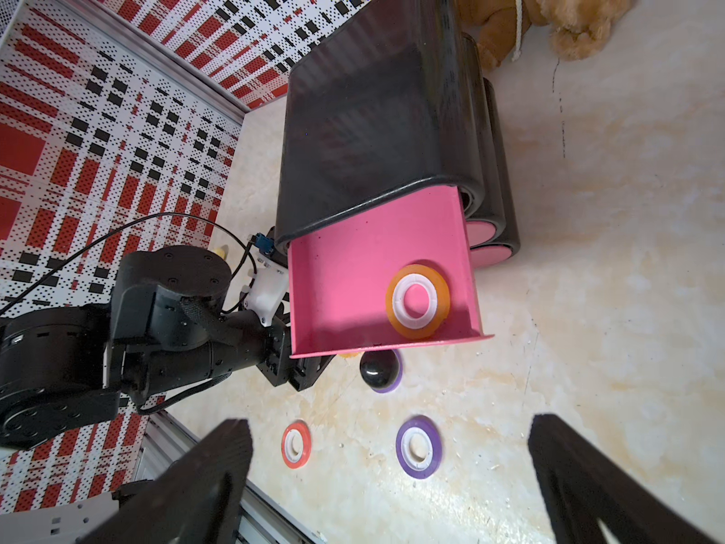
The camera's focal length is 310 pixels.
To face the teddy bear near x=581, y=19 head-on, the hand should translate 20.2 centimetres to the right and 16.2 centimetres up.
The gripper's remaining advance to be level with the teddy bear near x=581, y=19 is 33.3 centimetres.
